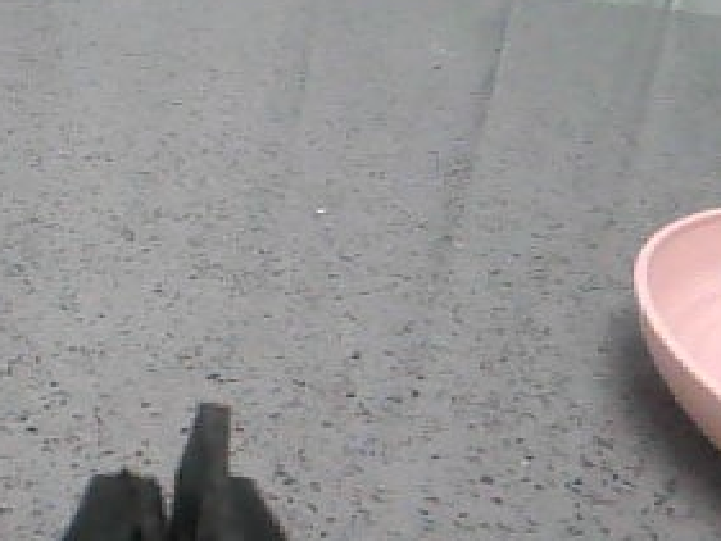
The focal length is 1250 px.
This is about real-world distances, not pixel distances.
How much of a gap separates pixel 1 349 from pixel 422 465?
0.104 metres

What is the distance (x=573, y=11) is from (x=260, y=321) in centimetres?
47.6

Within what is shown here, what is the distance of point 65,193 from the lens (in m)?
0.390

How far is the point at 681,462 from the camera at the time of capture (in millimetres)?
306

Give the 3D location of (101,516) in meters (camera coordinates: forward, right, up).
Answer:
(0.108, -0.022, -0.022)

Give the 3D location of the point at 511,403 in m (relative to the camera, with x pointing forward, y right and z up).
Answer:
(0.317, 0.037, -0.033)

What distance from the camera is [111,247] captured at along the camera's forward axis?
0.359m

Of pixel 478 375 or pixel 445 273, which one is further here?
pixel 445 273

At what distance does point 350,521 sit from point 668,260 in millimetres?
139

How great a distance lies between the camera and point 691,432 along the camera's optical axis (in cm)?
32.0

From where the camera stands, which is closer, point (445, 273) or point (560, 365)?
point (560, 365)

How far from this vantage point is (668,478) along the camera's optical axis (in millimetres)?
298

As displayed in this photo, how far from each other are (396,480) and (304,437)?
2.4 centimetres

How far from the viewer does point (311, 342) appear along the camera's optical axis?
1.078 feet

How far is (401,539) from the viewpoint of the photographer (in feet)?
0.846

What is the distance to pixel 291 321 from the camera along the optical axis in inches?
13.27

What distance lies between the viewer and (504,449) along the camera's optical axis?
297 millimetres

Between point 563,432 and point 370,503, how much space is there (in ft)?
0.205

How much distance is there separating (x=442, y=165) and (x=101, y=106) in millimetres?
131

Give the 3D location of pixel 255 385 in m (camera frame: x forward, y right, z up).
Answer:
(0.303, -0.025, -0.028)
